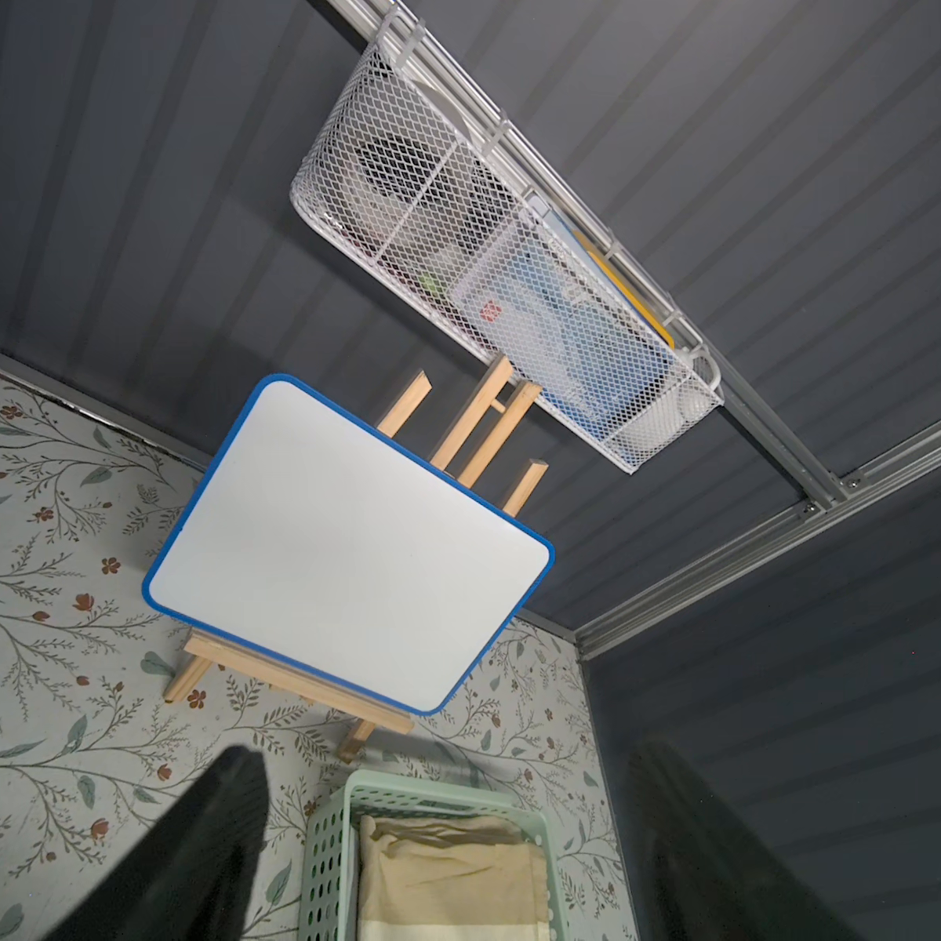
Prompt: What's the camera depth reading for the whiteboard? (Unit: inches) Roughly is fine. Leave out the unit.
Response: 17

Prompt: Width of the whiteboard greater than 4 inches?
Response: yes

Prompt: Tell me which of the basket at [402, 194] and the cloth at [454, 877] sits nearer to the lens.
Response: basket

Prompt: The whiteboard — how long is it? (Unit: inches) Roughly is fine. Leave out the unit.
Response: 12

